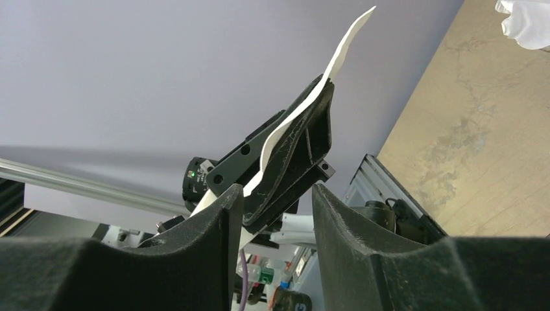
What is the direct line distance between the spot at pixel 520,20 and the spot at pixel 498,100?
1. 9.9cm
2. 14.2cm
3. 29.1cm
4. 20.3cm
3
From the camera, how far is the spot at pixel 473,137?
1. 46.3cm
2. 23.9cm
1
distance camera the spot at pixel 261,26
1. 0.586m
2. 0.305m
1
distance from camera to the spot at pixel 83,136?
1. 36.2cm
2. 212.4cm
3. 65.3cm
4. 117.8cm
3
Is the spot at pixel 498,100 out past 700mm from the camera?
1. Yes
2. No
2
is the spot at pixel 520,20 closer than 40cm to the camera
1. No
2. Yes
2
